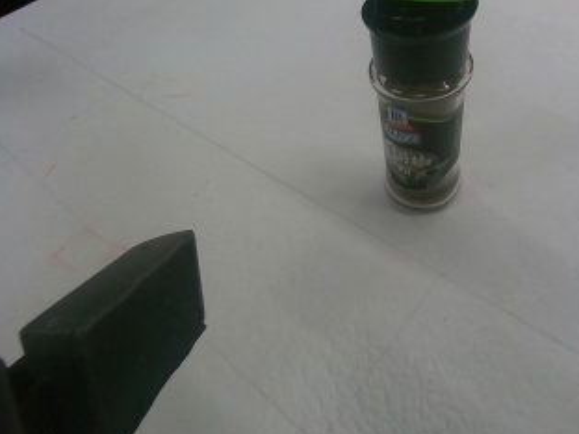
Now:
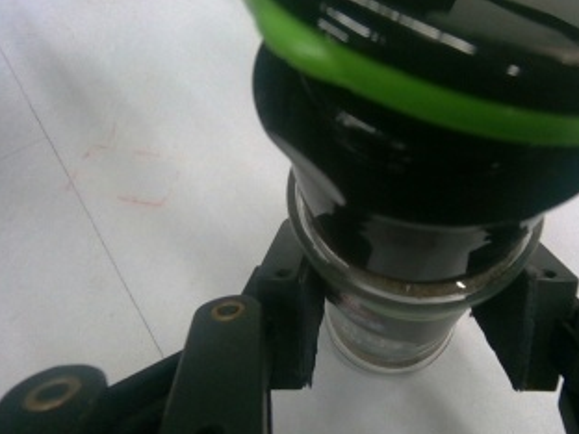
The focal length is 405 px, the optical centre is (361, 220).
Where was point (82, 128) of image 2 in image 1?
[138, 80]
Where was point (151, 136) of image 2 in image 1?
[174, 74]
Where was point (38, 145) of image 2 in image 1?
[118, 92]
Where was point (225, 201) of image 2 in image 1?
[219, 85]
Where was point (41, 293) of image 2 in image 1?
[142, 136]
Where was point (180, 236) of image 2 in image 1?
[201, 102]
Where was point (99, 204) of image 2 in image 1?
[157, 102]
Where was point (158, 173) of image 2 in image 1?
[183, 85]
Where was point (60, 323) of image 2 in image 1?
[155, 142]
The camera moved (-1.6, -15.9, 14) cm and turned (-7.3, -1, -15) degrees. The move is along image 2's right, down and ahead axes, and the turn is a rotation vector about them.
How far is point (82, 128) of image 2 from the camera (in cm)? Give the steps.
Match in image 1: (138, 80)
Lens distortion: small
With the camera's turn undone = (138, 80) rotated by (7.3, 1, 15) degrees = (186, -35)
Disparity in y = -35 − 128 = -163 px
Pixels from centre = -35 − 220 = -255 px
Depth = (focal length × move down − pixels from centre × move ahead) ÷ disparity = (405 × (-15.9) − (-255) × 14) ÷ (-163) = (-6439.5 − (-3570)) ÷ (-163) = -2869.5 ÷ (-163) = 17.6 cm
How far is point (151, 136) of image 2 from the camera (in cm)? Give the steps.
Match in image 1: (174, 74)
Lens distortion: small
With the camera's turn undone = (174, 74) rotated by (7.3, 1, 15) degrees = (224, -32)
Disparity in y = -32 − 136 = -168 px
Pixels from centre = -32 − 220 = -252 px
Depth = (focal length × move down − pixels from centre × move ahead) ÷ disparity = (405 × (-15.9) − (-252) × 14) ÷ (-168) = (-6439.5 − (-3528)) ÷ (-168) = -2911.5 ÷ (-168) = 17.3 cm
